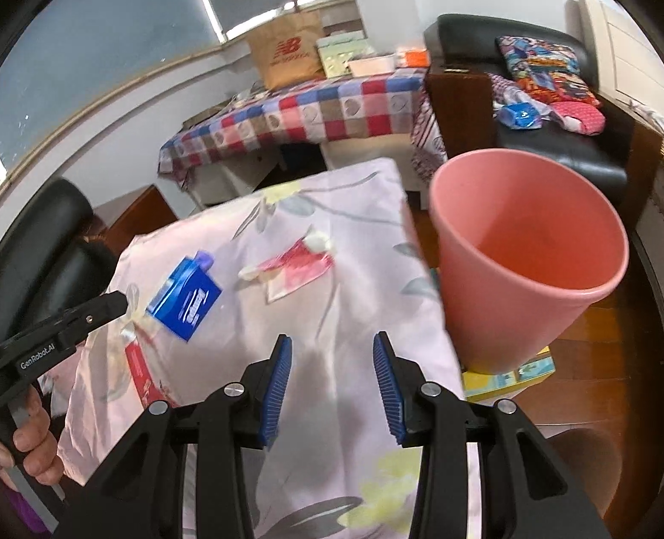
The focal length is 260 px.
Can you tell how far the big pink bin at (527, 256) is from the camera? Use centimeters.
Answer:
32.0 cm
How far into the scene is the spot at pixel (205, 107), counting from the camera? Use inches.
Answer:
51.7 in
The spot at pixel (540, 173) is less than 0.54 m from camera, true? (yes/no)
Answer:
yes
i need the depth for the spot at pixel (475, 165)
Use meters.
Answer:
0.270 m
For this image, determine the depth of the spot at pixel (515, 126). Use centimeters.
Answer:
57.0 cm
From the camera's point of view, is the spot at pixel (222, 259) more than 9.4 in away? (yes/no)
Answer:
yes
